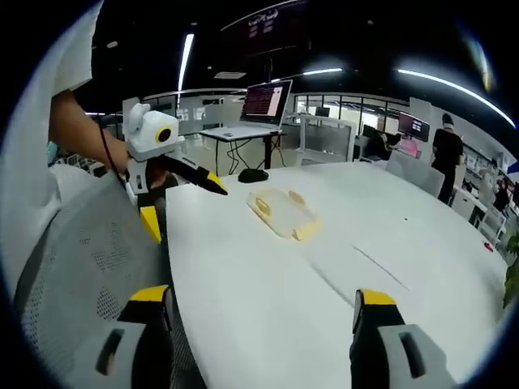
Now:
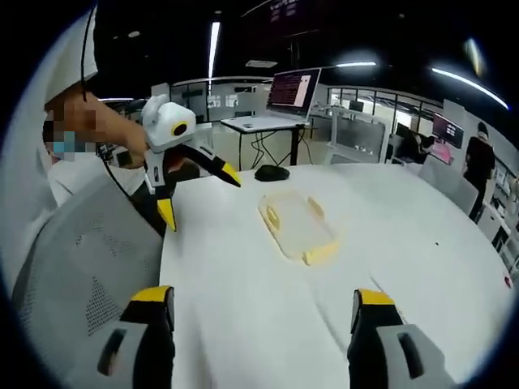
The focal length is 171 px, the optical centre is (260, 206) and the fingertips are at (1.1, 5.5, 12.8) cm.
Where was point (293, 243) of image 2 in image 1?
[283, 225]
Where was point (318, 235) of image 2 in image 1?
[302, 218]
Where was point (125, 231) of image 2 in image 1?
[128, 232]
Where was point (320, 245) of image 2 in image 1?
[307, 224]
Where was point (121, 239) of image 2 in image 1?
[125, 239]
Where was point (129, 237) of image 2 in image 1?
[132, 237]
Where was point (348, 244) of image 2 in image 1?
[329, 223]
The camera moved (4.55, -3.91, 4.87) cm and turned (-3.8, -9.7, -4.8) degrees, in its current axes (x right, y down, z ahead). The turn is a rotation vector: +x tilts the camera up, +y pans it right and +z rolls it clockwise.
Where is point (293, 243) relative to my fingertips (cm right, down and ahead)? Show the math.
Same point in image 1: (283, 225)
Lens distortion: small
With the camera's turn undone = (283, 225) rotated by (3.8, 9.7, 4.8) degrees = (312, 217)
Shift in y = 217 - 243 = -26 px
Pixels from centre = 217 - 206 = 11 px
Depth = (focal length × move down - pixels from centre × move ahead) / shift = (171 × (-3.91) - 11 × 4.87) / (-26) = (-668.61 - 53.57) / (-26) = -722.18 / (-26) = 27.8 cm
Right of the camera ≈ 5.4 cm
Down from the camera ≈ 6.2 cm
Offset = (right, down, depth) - fingertips = (5.4, 6.2, 27.8) - (1.1, 5.5, 12.8) = (4.3, 0.7, 15.0) cm
Would the fingertips close on that exact spot? no
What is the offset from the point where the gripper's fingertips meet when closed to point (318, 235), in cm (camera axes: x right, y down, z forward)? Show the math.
Same point in image 1: (302, 218)
Lens distortion: small
With the camera's turn undone = (302, 218) rotated by (3.8, 9.7, 4.8) degrees = (333, 212)
Shift in y = 212 - 235 = -23 px
Pixels from centre = 212 - 206 = 6 px
Depth = (focal length × move down - pixels from centre × move ahead) / shift = (171 × (-3.91) - 6 × 4.87) / (-23) = (-668.61 - 29.22) / (-23) = -697.83 / (-23) = 30.3 cm
Right of the camera ≈ 10.7 cm
Down from the camera ≈ 5.4 cm
Offset = (right, down, depth) - fingertips = (10.7, 5.4, 30.3) - (1.1, 5.5, 12.8) = (9.6, -0.1, 17.5) cm
Would the fingertips close on that exact spot? no
